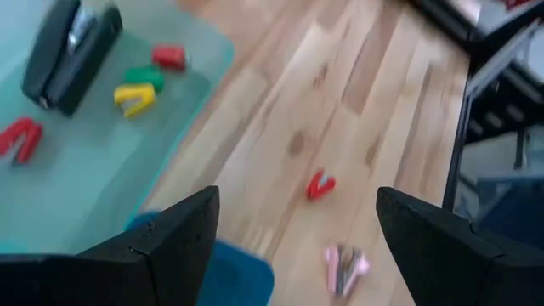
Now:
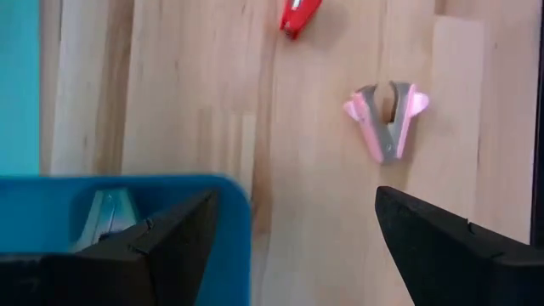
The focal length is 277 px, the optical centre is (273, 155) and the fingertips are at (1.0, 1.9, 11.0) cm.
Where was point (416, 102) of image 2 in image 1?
[362, 266]
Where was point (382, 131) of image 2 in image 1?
[340, 274]
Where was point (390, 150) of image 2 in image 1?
[340, 288]
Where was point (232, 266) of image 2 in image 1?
out of view
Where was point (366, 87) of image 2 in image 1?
[339, 245]
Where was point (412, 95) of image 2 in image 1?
[361, 260]
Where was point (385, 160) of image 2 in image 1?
[336, 292]
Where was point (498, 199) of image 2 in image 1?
out of view
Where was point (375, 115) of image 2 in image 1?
[338, 263]
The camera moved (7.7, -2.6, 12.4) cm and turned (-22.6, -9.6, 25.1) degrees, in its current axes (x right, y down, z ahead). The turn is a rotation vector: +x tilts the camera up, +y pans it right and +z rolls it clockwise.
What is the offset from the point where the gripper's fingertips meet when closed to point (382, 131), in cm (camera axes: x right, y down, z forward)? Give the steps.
Same point in image 1: (340, 274)
Lens distortion: small
Without the rotation = (340, 274) rotated by (22.6, 9.6, -25.1) degrees = (406, 116)
Parallax in x = 406 - 382 = 24 px
Pixels from centre = 406 - 273 = 133 px
Depth = (focal length * move right - pixels from centre * move ahead) / parallax = (277 * 7.7 - 133 * 12.4) / 24 = (2132.9 - 1649.2) / 24 = 483.7 / 24 = 20.2 cm
Right of the camera = (x - centre x) * depth / focal length = (382 - 273) * 20.2 / 277 = 7.9 cm
Down from the camera = (y - centre y) * depth / focal length = (131 - 155) * 20.2 / 277 = -1.8 cm
From the fingertips = (right, down, depth) - fingertips = (7.9, -1.8, 20.2) - (1.0, 1.9, 11.0) = (6.9, -3.7, 9.2) cm
Between the fingers? no
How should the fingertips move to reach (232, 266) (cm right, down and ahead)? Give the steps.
Same point in image 1: out of view, so can't triangulate
Depth by eye: about 19.1 cm
Right of the camera = (x - centre x) * depth / focal length = (232 - 273) * 19.1 / 277 = -2.8 cm
Down from the camera = (y - centre y) * depth / focal length = (266 - 155) * 19.1 / 277 = 7.7 cm
From the fingertips = (right, down, depth) - fingertips = (-2.8, 7.7, 19.1) - (1.0, 1.9, 11.0) = (-3.8, 5.8, 8.1) cm
Between the fingers? no
